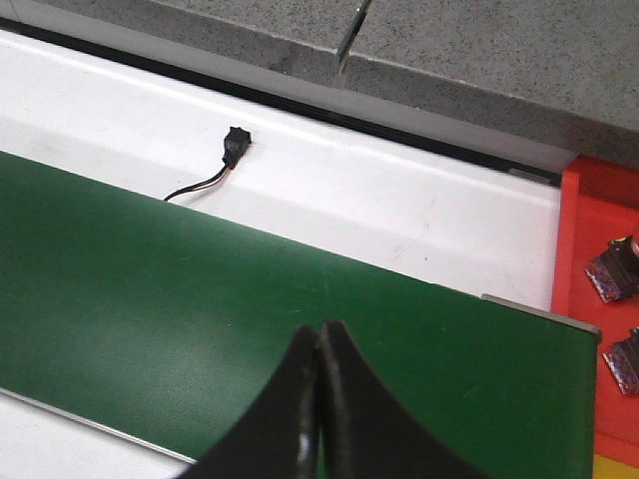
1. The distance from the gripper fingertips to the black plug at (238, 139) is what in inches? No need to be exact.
14 in
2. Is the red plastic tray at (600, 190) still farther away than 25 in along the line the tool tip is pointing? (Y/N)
N
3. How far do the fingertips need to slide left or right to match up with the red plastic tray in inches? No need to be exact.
right 10 in
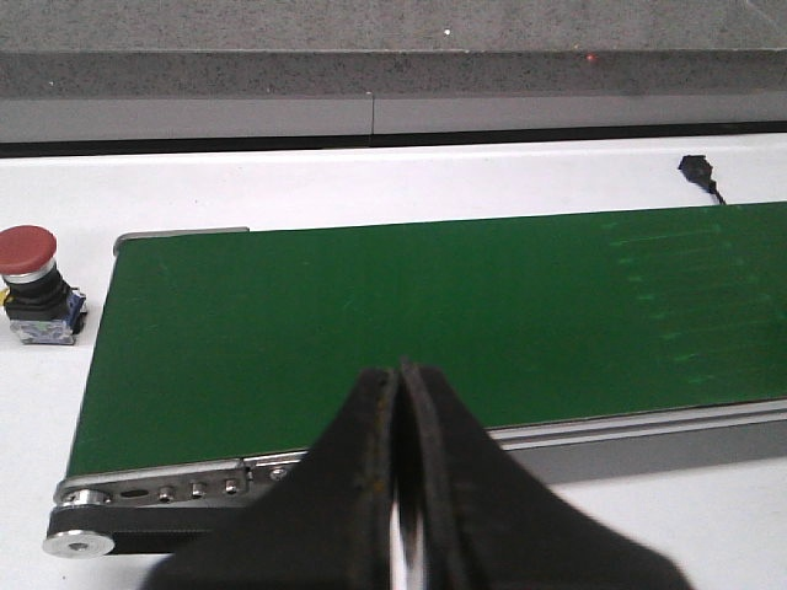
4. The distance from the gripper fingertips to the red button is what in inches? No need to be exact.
13 in
